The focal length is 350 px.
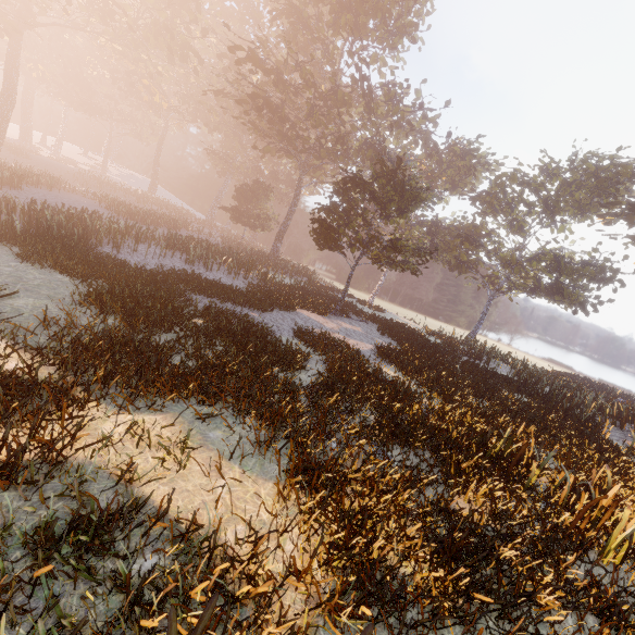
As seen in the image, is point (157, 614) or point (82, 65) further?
point (82, 65)

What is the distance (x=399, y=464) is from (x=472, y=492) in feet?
4.64

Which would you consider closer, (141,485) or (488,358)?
(141,485)

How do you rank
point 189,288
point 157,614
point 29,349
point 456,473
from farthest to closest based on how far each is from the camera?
1. point 189,288
2. point 456,473
3. point 29,349
4. point 157,614

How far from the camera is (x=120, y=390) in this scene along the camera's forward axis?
5388 millimetres

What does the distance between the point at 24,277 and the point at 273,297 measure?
29.8 ft

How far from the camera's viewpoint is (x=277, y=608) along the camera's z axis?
3.28 meters

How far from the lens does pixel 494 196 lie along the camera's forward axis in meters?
32.2

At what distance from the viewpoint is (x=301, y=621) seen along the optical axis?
128 inches

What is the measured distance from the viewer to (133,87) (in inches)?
1709

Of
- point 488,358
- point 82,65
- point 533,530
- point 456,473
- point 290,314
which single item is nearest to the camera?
point 533,530

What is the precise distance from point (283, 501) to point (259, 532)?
0.67 metres

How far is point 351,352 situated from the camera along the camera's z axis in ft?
40.5

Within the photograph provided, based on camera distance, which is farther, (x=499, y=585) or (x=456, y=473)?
(x=456, y=473)

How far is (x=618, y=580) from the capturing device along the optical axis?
5458 mm

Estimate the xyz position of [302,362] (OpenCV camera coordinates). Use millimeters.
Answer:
(-420, 1329, 10070)

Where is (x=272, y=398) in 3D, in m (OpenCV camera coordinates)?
(-0.88, 1.61, 6.82)

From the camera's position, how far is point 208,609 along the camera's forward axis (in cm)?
217

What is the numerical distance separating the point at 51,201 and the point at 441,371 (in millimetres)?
28264

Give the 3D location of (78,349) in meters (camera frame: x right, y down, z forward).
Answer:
(-4.19, 0.58, 6.14)

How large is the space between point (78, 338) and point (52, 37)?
191 feet

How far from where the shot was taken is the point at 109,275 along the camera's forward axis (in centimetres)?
1134

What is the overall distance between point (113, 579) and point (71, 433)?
2.24m
